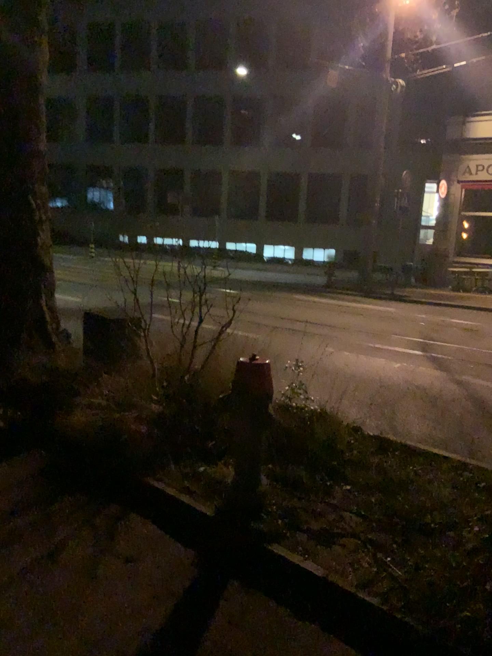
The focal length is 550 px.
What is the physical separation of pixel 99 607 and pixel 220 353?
6.98 feet

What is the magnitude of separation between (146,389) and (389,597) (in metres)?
2.28

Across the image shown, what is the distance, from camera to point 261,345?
162 inches

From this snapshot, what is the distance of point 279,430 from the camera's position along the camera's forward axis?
350 cm

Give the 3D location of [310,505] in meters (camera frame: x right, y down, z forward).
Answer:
(0.34, 0.95, 2.82)

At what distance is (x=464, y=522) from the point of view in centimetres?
237

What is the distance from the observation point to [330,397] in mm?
3803

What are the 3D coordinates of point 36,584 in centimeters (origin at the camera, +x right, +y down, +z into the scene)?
(-88, 110, 229)

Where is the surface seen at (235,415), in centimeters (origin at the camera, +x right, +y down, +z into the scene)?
(-5, 48, 277)

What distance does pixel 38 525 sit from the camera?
2738 millimetres

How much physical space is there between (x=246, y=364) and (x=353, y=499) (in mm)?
937

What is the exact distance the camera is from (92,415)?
11.8 ft

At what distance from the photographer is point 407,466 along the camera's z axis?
3.20m

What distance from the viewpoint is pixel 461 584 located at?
2111 millimetres

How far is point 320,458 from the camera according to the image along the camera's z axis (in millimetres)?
3305
